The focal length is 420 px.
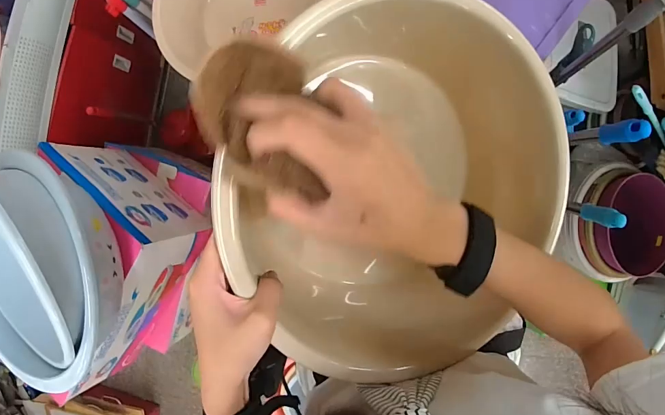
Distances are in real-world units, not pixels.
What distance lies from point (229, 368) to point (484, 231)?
0.205 m

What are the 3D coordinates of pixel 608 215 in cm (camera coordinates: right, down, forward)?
(34.9, 0.9, 43.9)

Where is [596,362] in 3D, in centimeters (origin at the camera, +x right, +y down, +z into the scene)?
(22.5, 12.5, 27.9)

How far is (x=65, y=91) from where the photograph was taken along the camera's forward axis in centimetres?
84.3

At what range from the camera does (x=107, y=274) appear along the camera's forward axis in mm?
531

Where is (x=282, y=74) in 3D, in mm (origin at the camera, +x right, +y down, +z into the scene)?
(-32, -89, 269)

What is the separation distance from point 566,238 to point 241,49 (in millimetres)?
851

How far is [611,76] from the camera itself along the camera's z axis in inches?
33.83

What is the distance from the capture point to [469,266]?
273 mm

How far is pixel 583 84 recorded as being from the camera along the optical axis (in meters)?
0.877

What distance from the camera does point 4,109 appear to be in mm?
692

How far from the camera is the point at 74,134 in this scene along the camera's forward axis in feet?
2.793

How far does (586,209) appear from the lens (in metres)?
0.506

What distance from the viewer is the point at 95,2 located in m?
0.888
